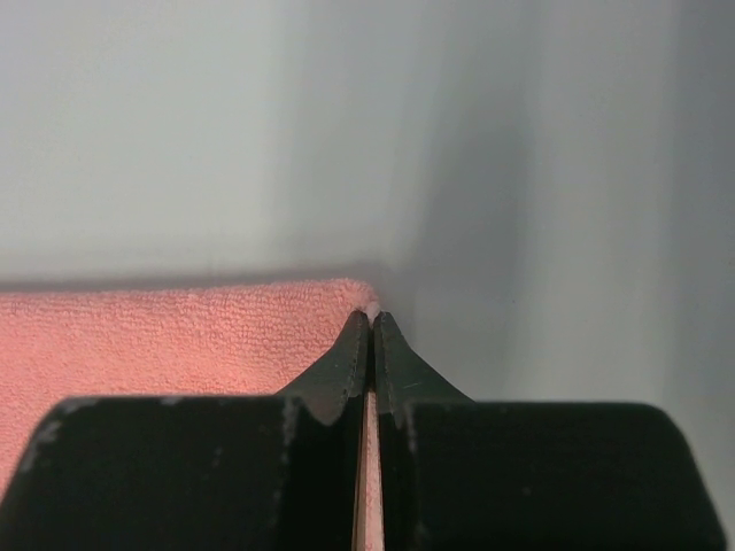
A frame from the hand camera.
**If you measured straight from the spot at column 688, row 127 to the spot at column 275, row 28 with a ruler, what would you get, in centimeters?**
10.9cm

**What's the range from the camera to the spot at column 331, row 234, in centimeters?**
13.3cm

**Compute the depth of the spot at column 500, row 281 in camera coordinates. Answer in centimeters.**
12.5cm

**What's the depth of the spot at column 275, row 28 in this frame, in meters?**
0.123m

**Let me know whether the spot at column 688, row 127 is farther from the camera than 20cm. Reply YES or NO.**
NO

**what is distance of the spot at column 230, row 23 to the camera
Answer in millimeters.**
126mm

